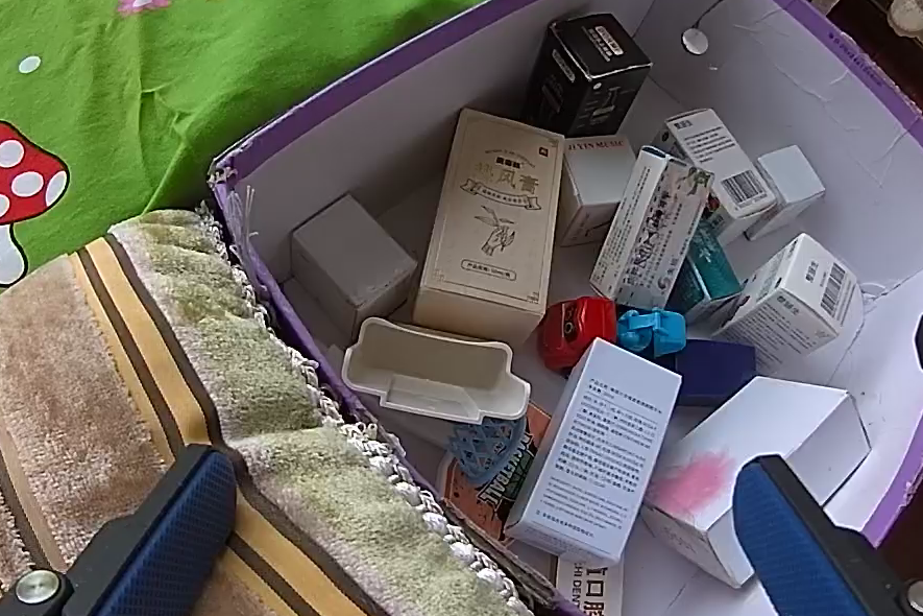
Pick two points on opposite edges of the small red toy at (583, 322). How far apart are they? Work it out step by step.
Real size ≈ 4.0 cm
Edge pixels: (539, 351), (613, 303)
Size in pixels = sqrt((613 - 539)^2 + (351 - 303)^2) = 88 px
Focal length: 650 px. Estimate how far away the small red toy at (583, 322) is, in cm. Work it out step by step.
Distance = focal length * real size / size in pixels = 650 * 4.0 / 88 = 29.5 cm
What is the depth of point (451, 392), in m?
0.26
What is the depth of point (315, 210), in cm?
26.4
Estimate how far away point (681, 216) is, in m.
0.29
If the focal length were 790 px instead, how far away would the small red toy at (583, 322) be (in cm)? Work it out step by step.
Distance = focal length * real size / size in pixels = 790 * 4.0 / 88 = 35.9 cm
